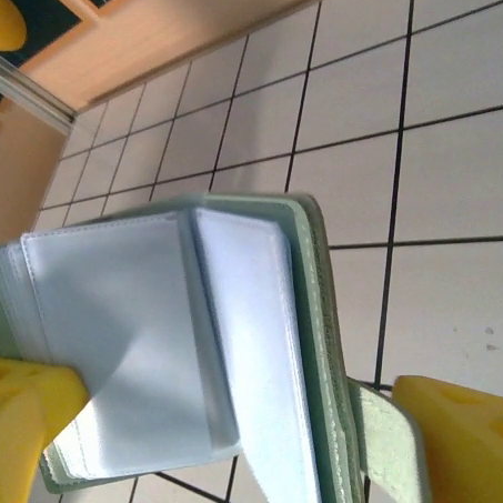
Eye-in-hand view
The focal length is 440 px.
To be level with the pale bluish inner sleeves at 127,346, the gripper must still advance 0.050 m.
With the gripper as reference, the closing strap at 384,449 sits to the right.
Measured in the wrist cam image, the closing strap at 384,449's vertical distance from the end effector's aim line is 0.006 m down.
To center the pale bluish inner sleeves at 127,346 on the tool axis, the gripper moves 0.029 m left and 0.027 m down.
